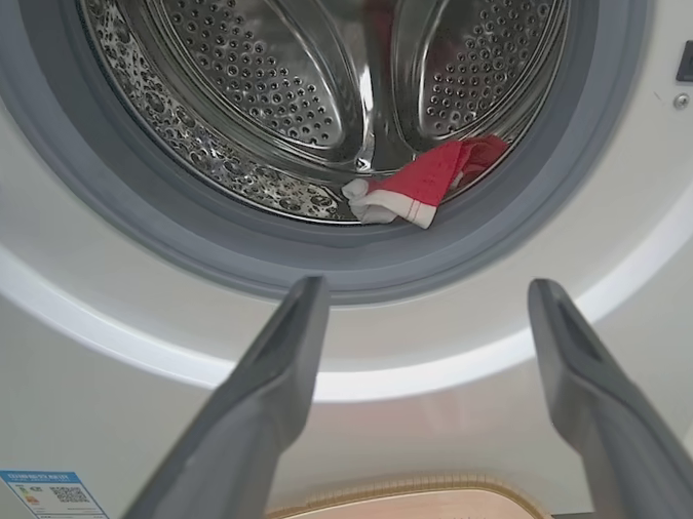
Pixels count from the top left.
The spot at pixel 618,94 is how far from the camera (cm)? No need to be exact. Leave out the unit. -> 24
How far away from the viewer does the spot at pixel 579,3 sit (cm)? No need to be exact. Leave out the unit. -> 24
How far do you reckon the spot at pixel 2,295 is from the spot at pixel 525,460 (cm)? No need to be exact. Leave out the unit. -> 41
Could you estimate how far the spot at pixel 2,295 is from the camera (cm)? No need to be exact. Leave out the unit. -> 34
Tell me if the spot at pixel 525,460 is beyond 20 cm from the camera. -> Yes
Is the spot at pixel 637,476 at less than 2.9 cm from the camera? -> No
